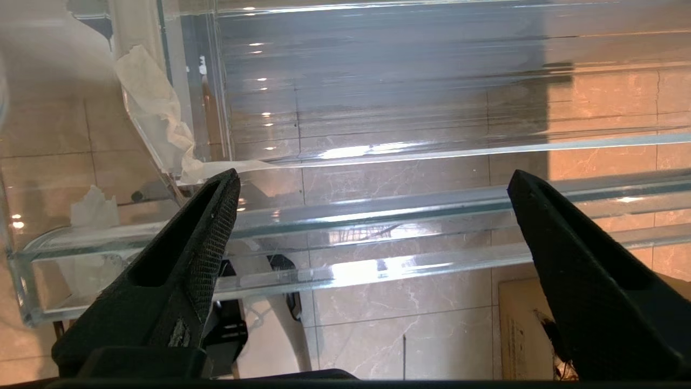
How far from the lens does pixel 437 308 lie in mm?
1077

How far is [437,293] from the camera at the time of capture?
1074 mm

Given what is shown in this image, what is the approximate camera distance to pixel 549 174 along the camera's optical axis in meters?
1.046

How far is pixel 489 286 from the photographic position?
1073 millimetres

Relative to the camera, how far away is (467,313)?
1084 mm

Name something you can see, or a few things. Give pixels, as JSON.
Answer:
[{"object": "cardboard box", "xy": [526, 324]}]

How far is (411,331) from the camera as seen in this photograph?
1.085m

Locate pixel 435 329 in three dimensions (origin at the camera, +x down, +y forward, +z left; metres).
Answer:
(0.429, 1.085, -0.284)

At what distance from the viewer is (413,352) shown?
1095 mm

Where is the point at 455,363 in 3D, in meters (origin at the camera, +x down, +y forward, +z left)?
(0.547, 1.103, -0.356)

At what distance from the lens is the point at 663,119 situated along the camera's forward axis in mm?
1081
